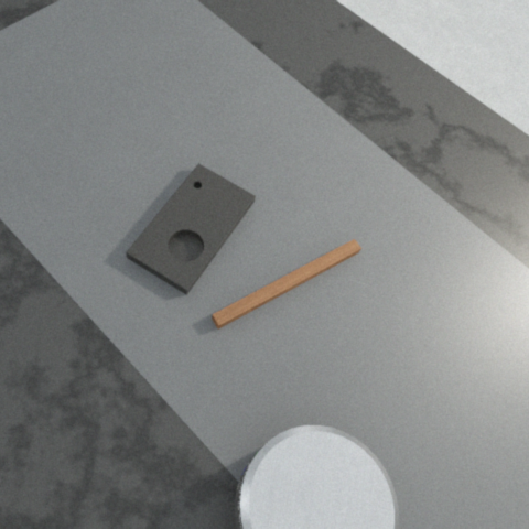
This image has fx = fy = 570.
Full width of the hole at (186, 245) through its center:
2.5 centimetres
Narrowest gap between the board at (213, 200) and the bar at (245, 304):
2.3 centimetres
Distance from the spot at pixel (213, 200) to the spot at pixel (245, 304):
8.2 centimetres
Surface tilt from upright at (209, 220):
90 degrees
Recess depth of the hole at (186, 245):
0.7 centimetres
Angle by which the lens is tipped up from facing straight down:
28 degrees
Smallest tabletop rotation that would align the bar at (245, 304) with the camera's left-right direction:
33 degrees
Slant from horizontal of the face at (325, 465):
0 degrees
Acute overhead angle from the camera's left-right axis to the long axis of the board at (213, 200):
60 degrees
